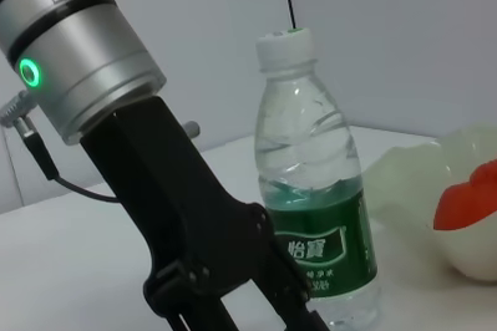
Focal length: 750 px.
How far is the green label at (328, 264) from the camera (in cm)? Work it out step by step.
Real span ≈ 5.1 cm
Opposite edges: (317, 209), (334, 295)
Span in the image = √((334 − 317)² + (295 − 209)²) = 88 px
Distance from the camera = focal length × real span / span in the image = 750 × 5.1 / 88 = 43.5 cm
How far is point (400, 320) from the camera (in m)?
0.448
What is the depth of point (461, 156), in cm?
58.5
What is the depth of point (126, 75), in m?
0.332
